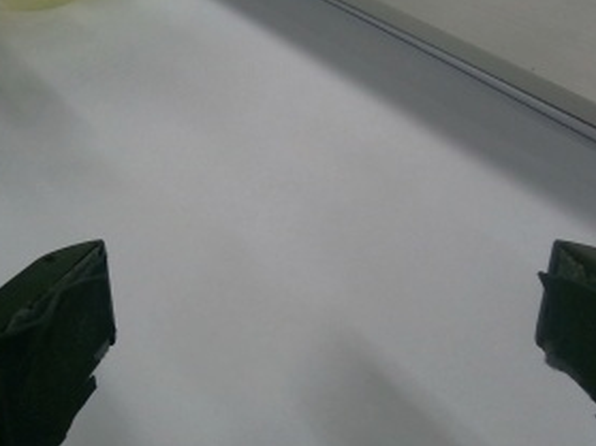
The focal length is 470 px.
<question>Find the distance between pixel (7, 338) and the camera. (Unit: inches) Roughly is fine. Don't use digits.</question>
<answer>Two inches.</answer>
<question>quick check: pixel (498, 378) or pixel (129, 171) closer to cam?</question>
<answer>Pixel (498, 378).</answer>
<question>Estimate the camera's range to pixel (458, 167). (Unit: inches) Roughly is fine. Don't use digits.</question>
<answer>Eight inches.</answer>
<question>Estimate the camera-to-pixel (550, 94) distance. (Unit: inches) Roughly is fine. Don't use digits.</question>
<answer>Eight inches.</answer>
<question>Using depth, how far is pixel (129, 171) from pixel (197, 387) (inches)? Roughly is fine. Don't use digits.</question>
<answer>Four inches.</answer>
